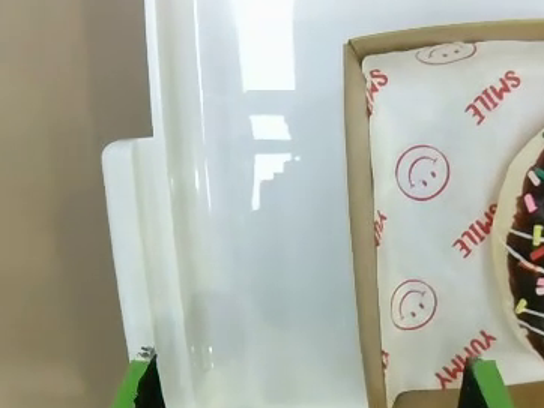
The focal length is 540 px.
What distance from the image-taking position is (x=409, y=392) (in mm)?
186

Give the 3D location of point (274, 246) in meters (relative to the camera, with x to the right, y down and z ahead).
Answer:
(0.001, 0.014, 0.179)

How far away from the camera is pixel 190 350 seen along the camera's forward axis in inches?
6.84

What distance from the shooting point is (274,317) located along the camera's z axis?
18.3 cm

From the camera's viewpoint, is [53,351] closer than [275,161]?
No

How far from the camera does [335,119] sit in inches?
6.70

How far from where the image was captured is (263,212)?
177 mm

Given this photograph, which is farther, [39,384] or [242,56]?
[39,384]

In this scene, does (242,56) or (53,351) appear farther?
(53,351)

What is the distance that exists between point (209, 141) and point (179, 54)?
0.029m

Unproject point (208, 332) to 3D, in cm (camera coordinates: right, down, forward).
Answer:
(-2.2, 4.4, 18.3)

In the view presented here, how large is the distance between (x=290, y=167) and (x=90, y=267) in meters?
0.081

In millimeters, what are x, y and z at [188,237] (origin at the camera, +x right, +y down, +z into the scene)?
(-27, 11, 173)

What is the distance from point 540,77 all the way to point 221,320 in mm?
136

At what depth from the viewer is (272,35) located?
0.166 metres

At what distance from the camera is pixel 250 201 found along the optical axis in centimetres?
17.6

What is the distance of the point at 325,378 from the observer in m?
0.187

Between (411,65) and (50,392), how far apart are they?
0.602 ft

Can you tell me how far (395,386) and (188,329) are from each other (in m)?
0.077

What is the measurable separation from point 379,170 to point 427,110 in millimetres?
25

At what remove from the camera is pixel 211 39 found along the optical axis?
0.167 m
